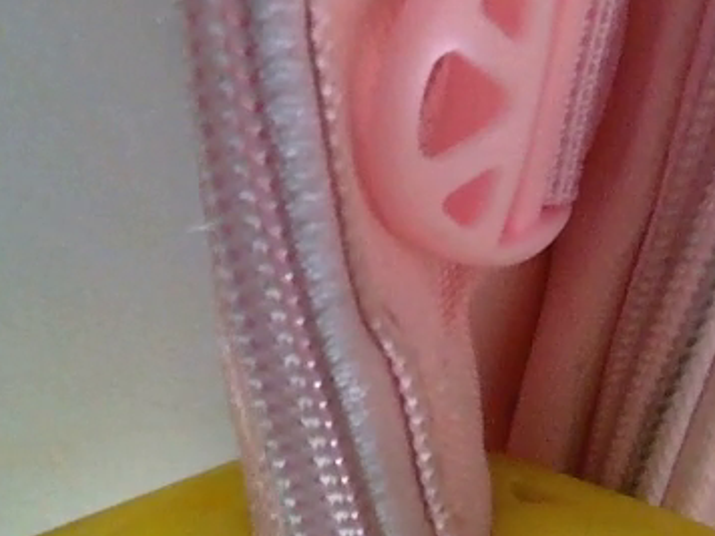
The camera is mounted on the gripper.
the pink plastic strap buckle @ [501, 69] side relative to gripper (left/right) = right
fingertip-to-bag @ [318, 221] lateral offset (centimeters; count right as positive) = -0.4
